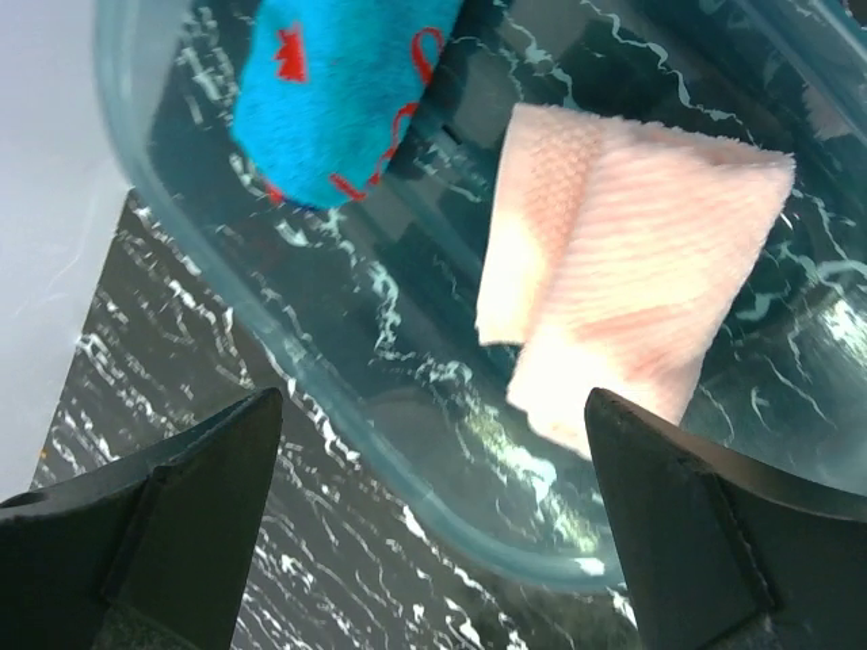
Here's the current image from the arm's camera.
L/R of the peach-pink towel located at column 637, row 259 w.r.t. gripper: Right
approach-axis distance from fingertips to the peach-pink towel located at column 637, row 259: 6cm
